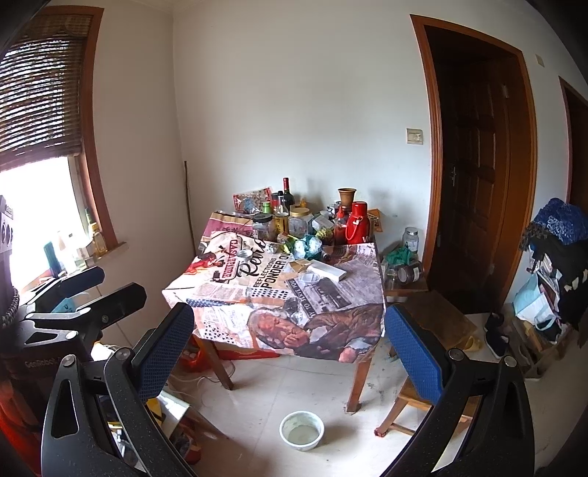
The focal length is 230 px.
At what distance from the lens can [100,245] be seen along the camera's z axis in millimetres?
814

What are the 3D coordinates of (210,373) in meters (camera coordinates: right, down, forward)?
(-0.468, 0.800, 1.165)

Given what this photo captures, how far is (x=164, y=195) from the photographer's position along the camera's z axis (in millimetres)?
1246

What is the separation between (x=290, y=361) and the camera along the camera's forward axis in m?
1.245

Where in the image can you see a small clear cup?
[311,278]

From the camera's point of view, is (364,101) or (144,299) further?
(364,101)

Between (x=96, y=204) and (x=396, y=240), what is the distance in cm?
161.8

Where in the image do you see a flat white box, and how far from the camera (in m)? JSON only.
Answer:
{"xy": [327, 272], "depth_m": 0.776}

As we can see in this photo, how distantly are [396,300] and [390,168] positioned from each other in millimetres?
715

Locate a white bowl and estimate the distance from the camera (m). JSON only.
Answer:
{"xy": [301, 430], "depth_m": 0.808}

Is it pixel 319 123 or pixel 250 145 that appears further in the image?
pixel 250 145

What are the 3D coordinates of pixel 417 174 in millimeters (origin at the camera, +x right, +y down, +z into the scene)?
(697, -368, 1035)

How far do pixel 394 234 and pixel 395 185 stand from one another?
0.285 metres

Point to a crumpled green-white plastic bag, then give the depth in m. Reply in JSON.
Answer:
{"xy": [308, 247], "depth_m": 0.893}

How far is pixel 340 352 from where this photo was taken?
637 millimetres

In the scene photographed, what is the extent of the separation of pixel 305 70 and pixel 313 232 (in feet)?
2.902

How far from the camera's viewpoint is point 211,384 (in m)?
1.096

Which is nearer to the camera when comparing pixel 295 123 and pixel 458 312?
pixel 458 312

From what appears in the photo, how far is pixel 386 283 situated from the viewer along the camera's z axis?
1.111 m

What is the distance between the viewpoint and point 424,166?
39.52 inches

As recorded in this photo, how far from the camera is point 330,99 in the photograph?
1.002m
